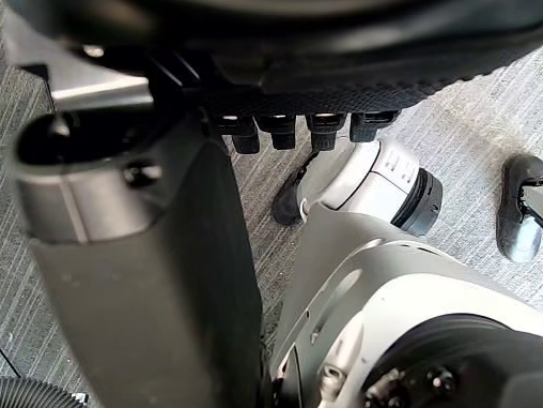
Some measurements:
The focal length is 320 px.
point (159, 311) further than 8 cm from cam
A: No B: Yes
A
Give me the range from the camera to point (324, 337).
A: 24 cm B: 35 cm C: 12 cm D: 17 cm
C
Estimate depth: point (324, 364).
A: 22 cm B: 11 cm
B
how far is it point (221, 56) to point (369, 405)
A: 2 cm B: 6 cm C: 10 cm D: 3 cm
C
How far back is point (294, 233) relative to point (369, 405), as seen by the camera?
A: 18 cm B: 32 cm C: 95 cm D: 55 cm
D
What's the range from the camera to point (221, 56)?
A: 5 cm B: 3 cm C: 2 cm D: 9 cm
A
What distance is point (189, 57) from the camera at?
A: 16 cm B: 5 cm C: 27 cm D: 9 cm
B
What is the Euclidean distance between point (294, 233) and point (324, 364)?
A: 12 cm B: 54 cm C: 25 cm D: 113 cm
B
